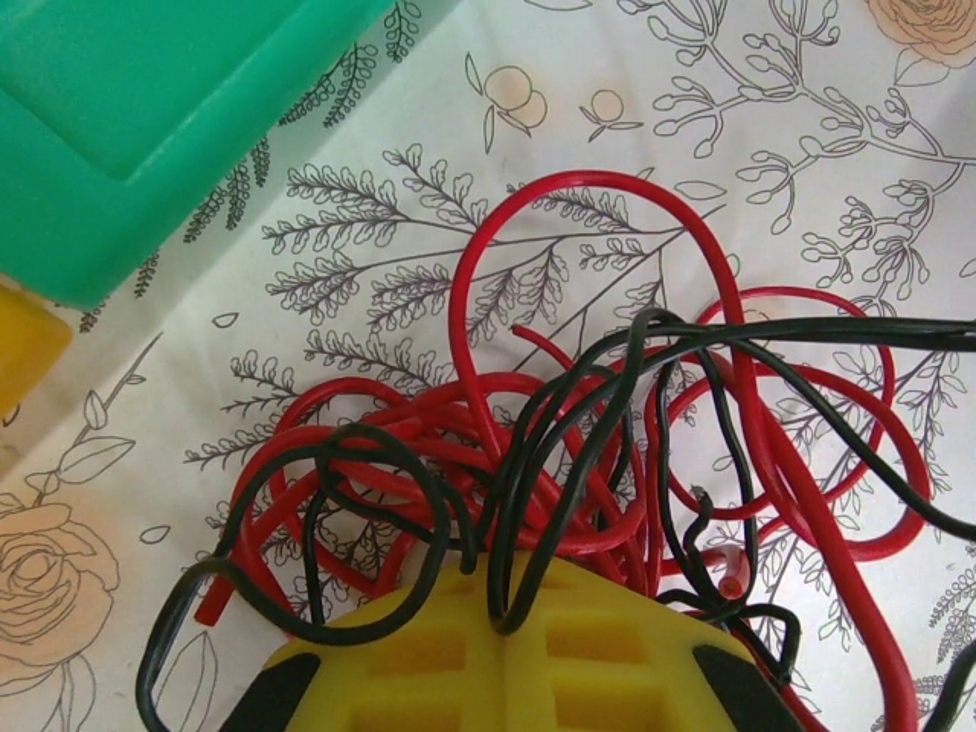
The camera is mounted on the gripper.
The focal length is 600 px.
fingertips → the floral-print table cloth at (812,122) = 4.6 in
